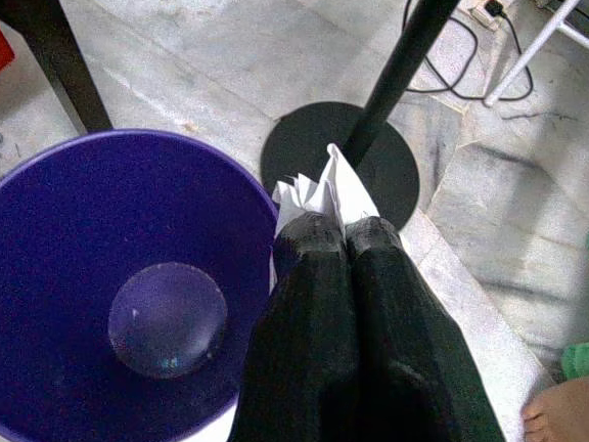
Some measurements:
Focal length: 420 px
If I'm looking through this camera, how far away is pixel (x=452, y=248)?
75 centimeters
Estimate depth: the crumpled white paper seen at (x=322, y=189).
10 centimeters
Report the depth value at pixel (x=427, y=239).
75 centimeters
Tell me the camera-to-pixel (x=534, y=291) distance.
75 centimeters
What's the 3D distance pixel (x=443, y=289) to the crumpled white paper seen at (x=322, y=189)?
68 centimeters
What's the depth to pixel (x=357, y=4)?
91 centimeters
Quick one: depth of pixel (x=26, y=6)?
40 centimeters
